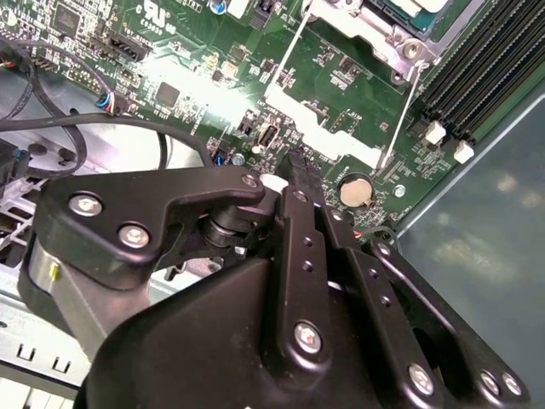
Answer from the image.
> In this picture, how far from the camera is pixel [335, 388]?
2.5in
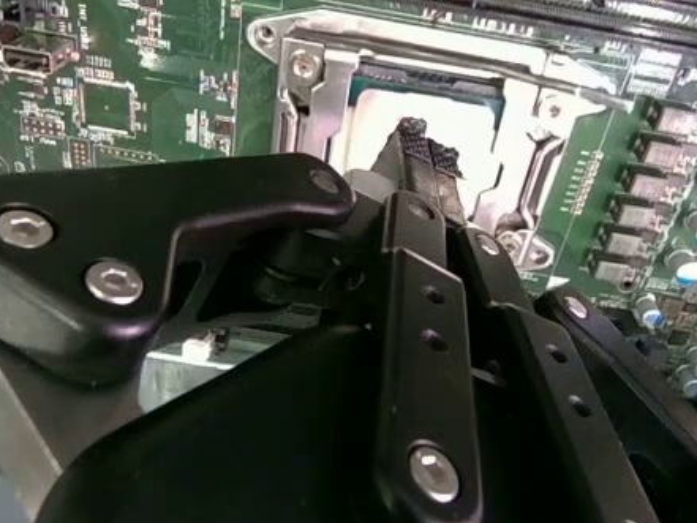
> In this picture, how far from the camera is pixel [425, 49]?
6.5in
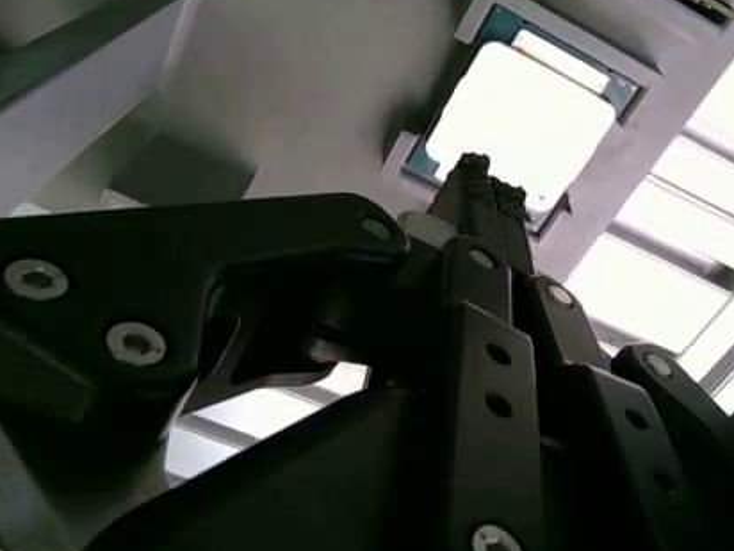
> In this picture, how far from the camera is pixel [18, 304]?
2.9in
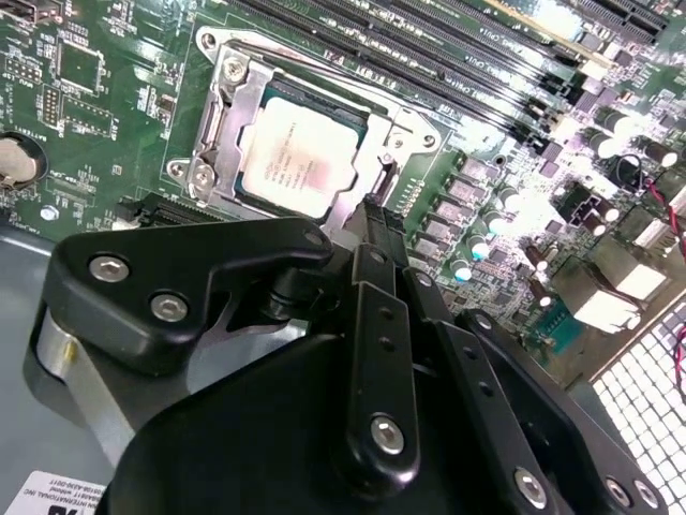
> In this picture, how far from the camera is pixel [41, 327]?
2.9in
